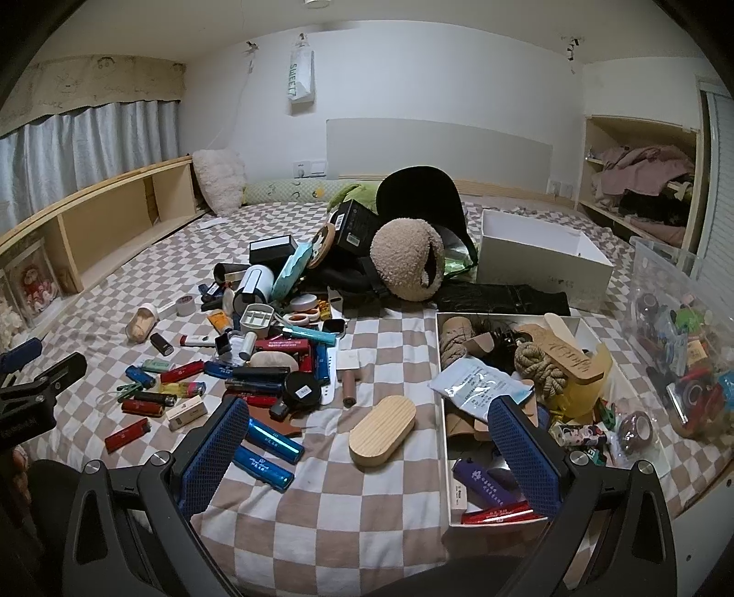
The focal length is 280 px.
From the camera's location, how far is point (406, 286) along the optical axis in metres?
0.48

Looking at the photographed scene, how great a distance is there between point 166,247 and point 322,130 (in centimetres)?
88.8

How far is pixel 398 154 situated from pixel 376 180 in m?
0.17

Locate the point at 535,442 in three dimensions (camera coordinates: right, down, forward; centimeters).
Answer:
(5.3, 4.1, 7.4)

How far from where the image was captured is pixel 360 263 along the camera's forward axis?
1.704ft

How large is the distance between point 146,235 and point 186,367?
3.062 ft

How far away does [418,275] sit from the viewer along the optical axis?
47.4cm

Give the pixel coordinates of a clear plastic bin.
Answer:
(678,340)

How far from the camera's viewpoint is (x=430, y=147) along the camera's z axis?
116.8cm

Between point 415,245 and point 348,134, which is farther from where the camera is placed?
point 348,134

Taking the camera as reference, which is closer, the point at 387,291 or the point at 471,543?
the point at 471,543

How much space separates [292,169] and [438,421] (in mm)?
1367

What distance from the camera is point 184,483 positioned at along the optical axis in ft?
0.19

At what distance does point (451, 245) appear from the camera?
63.5 cm

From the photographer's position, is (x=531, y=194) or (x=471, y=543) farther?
(x=531, y=194)

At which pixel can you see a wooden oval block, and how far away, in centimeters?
(381,430), 27.4 centimeters

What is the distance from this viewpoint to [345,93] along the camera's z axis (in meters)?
1.03

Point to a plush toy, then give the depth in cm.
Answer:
[406, 259], 46.9 cm

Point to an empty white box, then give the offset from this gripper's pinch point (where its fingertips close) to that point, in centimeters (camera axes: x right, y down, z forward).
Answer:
[542, 261], offset (34.1, -14.4, 35.2)

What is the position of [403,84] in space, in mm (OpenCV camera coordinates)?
(158, -1080, 991)

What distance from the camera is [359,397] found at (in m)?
0.34

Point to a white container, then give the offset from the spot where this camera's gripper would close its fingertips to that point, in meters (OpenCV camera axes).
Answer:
(443, 413), offset (0.073, 0.061, 0.137)
